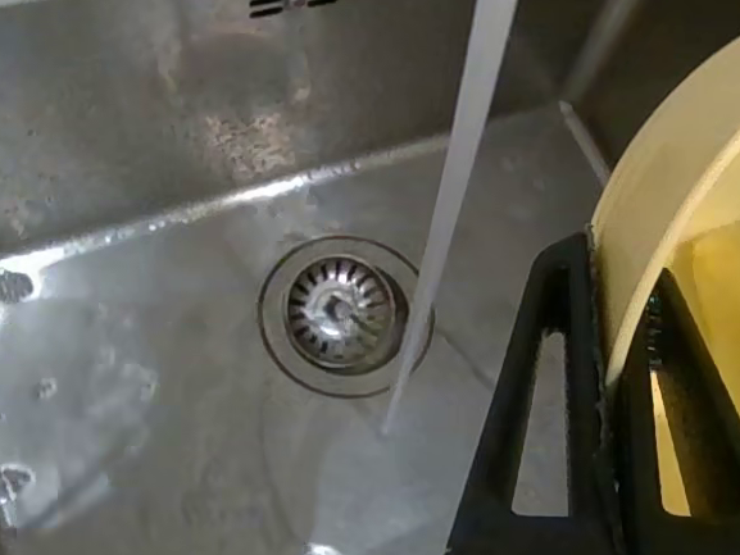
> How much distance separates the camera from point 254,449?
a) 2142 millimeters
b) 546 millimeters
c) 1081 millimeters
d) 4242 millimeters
b)
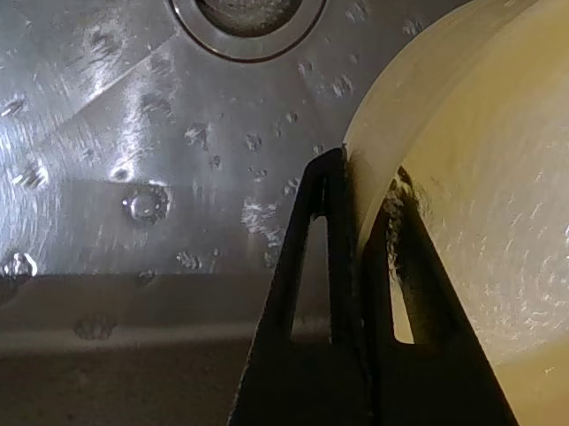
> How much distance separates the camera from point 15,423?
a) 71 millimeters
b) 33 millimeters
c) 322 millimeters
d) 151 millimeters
c)
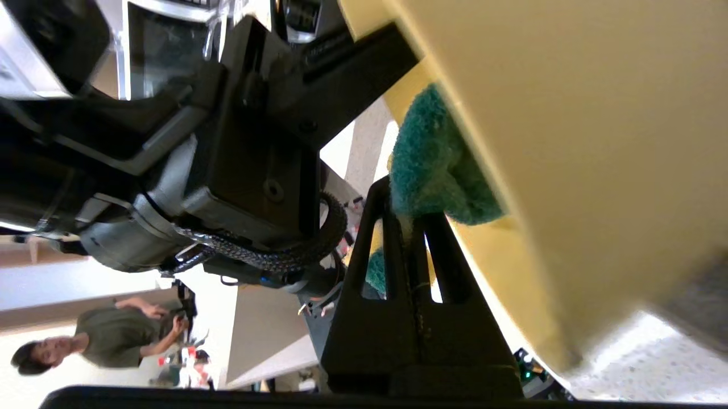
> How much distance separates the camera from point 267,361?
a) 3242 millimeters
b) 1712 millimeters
b)
